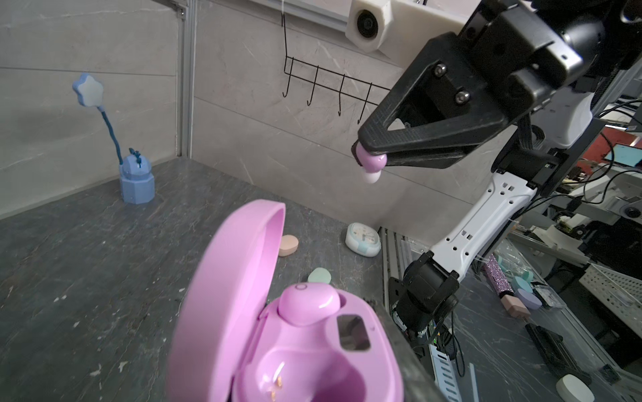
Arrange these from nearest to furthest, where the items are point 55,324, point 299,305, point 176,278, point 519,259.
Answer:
point 299,305
point 55,324
point 176,278
point 519,259

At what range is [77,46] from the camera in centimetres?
44.4

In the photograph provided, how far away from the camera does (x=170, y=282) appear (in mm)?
386

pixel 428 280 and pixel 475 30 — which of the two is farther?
pixel 428 280

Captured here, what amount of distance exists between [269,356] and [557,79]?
17.0 cm

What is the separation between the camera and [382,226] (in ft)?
2.46

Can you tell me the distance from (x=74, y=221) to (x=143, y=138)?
293 millimetres

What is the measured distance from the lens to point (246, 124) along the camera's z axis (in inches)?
28.77

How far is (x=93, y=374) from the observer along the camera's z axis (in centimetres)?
26.9

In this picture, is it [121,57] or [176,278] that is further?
[121,57]

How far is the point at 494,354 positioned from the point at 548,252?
82.0cm

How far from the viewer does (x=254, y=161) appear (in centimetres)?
77.4

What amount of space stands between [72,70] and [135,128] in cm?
17.6

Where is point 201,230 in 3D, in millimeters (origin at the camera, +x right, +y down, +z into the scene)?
(-270, 84, 508)

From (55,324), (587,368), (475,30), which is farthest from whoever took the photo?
(587,368)

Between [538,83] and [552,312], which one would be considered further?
[552,312]

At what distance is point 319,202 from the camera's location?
0.77 metres

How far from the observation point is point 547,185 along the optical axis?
371 mm

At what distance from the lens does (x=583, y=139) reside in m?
0.33

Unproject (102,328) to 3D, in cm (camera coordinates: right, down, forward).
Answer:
(-29.9, 17.6, 30.8)

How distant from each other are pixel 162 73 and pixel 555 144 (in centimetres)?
88.7

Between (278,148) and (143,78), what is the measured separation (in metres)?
0.39

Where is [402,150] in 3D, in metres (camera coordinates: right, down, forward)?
(0.048, -0.022, 0.133)
